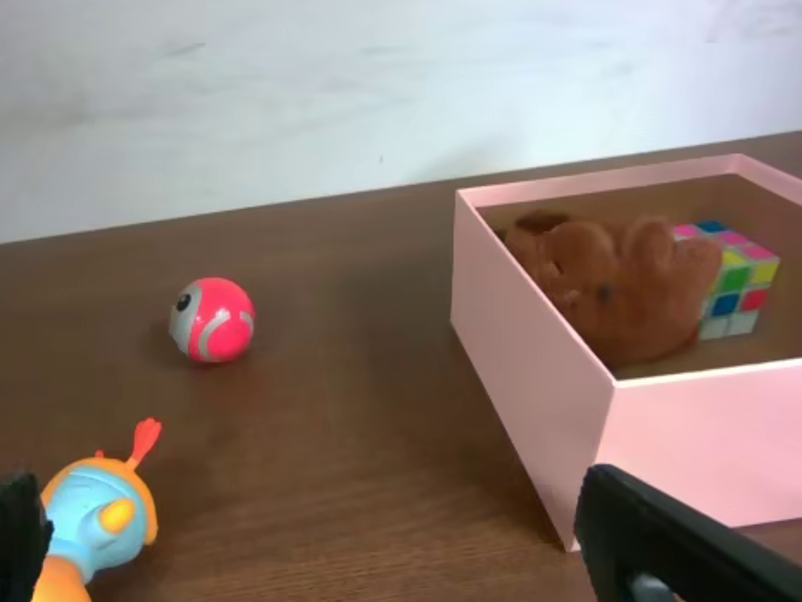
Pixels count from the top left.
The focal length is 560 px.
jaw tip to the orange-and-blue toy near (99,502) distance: 19 centimetres.
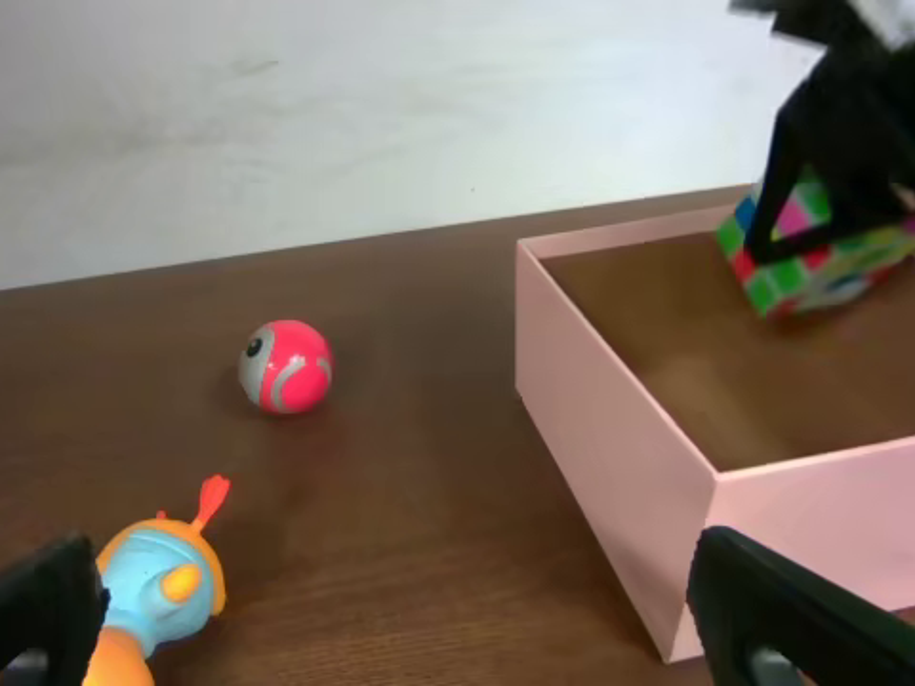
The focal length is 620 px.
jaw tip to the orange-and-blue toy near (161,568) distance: 19 centimetres.
